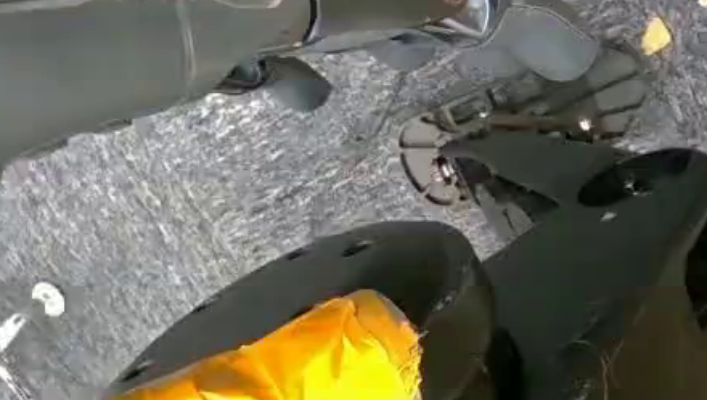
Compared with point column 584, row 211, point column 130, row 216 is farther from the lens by 619mm.
